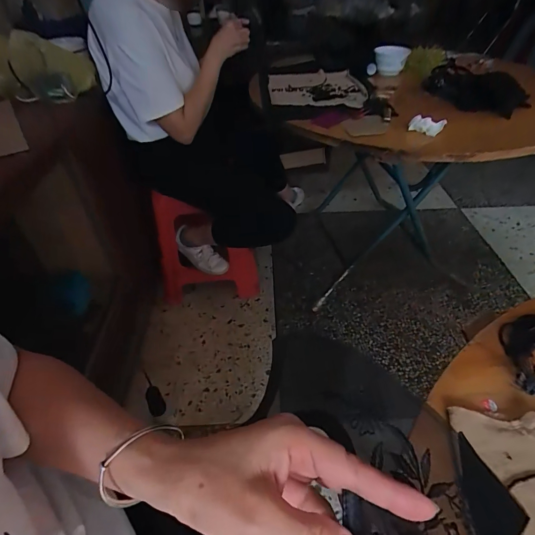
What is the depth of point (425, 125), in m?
0.795
